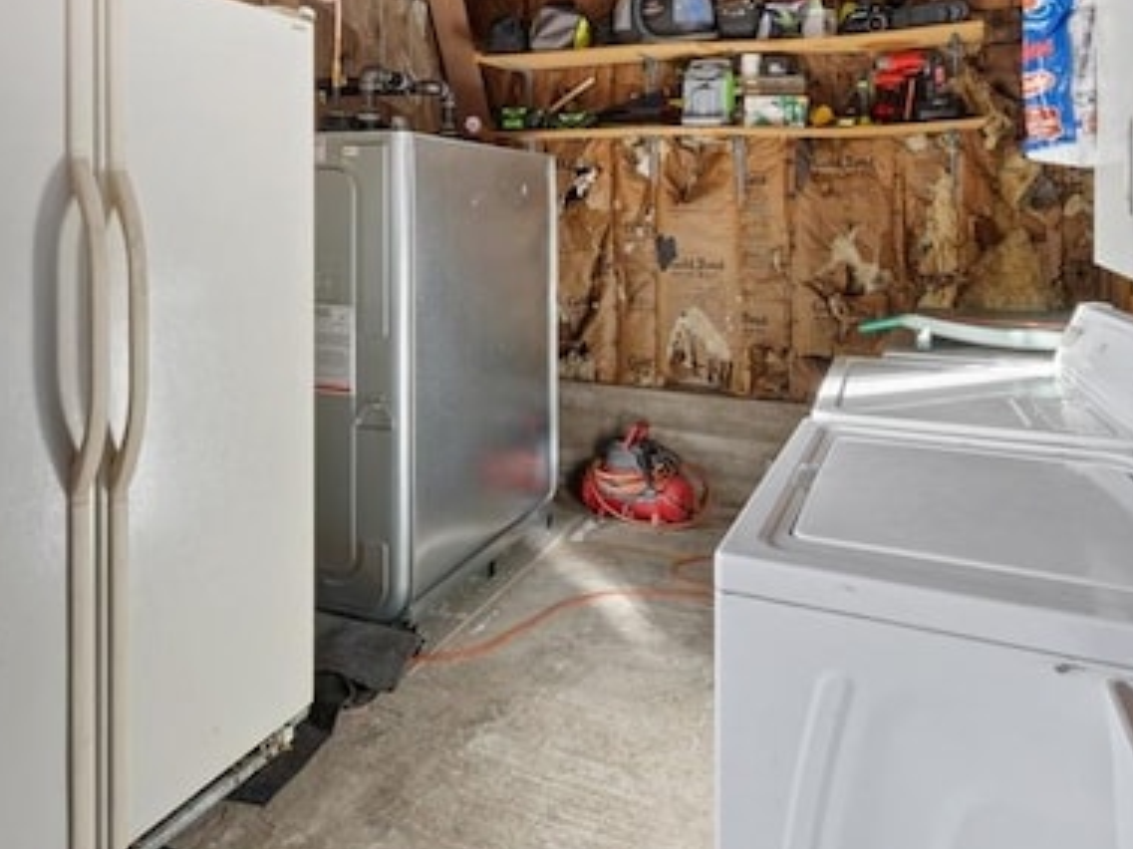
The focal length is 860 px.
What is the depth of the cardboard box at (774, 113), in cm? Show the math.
Edges: (740, 111), (808, 111)
Physical size ≈ 28.1 cm
Apparent size = 808 - 740 = 68 px
Distance from the camera = focal length · physical size / apparent size = 860 · 28.1 / 68 = 355.4 cm
